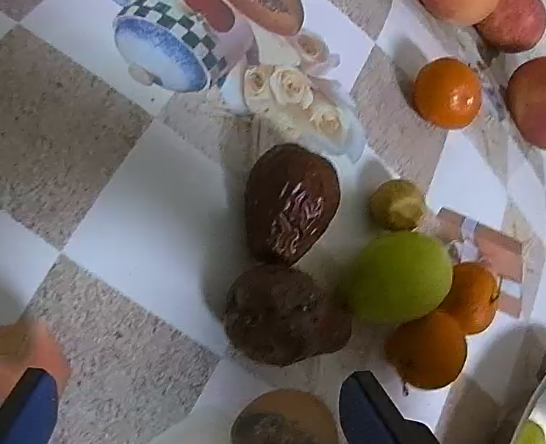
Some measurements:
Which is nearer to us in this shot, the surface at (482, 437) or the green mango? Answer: the green mango
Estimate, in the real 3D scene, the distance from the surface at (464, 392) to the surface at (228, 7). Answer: 0.237 metres
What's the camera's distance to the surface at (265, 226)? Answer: 0.157 metres
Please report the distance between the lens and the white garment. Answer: no white garment visible
